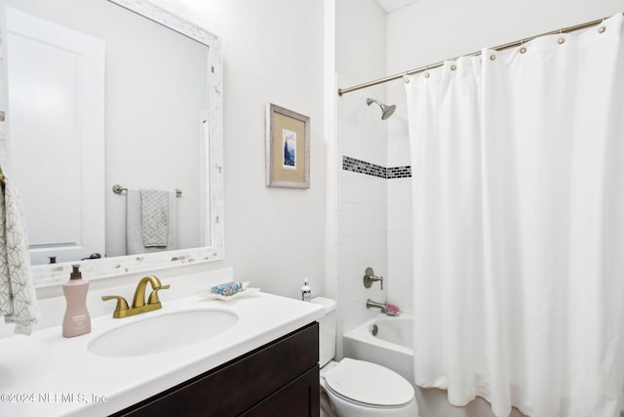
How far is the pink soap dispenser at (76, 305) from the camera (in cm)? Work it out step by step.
Opposite edges: (76, 264), (76, 336)
Actual size ≈ 17.6 cm
Size in the image = 336 - 264 = 72 px
Focal length ≈ 320 px
Distance = focal length · actual size / size in the image = 320 · 17.6 / 72 = 78.2 cm
